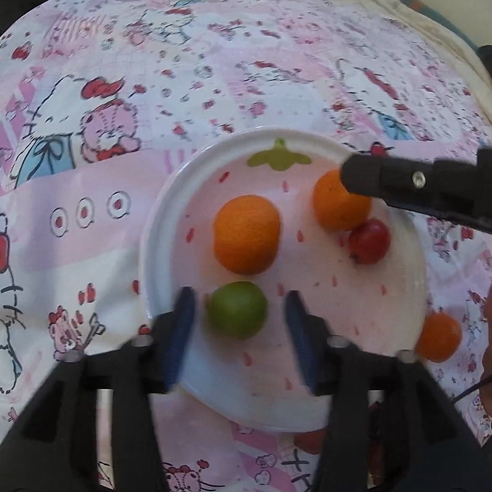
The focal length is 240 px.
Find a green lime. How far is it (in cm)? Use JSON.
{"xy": [238, 310], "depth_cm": 10.6}
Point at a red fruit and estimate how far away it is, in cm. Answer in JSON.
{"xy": [370, 242], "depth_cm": 14.8}
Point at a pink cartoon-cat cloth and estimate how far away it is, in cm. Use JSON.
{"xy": [42, 218], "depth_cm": 11.5}
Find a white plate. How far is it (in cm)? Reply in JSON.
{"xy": [155, 253], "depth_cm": 12.0}
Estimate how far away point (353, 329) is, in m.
0.148
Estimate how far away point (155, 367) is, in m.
0.065
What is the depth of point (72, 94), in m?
0.151
